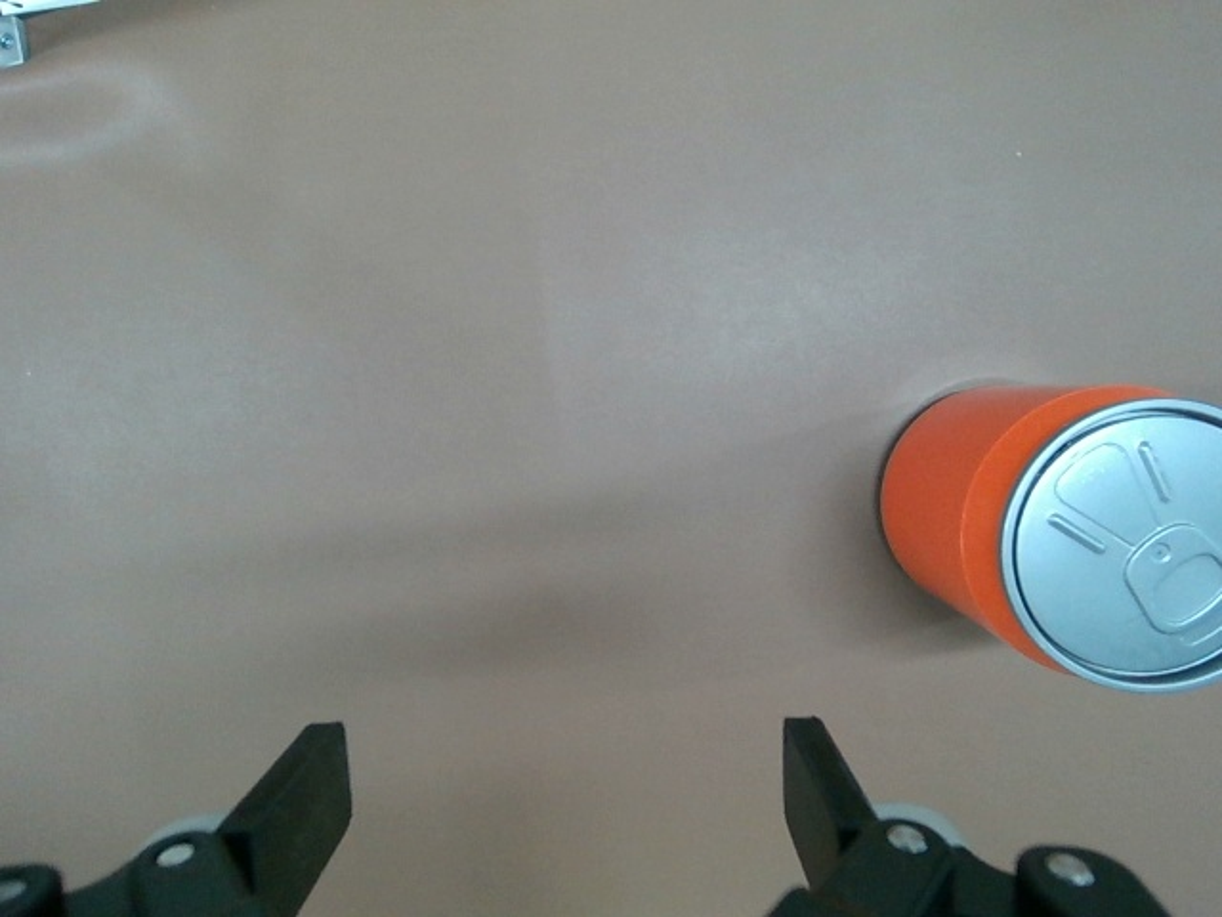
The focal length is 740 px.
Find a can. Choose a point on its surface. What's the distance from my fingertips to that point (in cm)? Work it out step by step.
Where the fingertips would meet: pixel (567, 730), depth ≈ 16.4 cm
Can: pixel (1054, 511), depth ≈ 40.8 cm
Forward = object depth - fingertip depth = 40.8 - 16.4 = 24.4 cm
Right of the fingertips ≈ 25.5 cm
Down from the fingertips ≈ -3.2 cm
Straight-line distance = √(forward² + right² + down²) = √(24.4² + 25.5² + (-3.2)²) = 35.4 cm
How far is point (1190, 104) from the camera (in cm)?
56.6
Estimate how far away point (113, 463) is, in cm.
64.8
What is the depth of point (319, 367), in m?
0.628
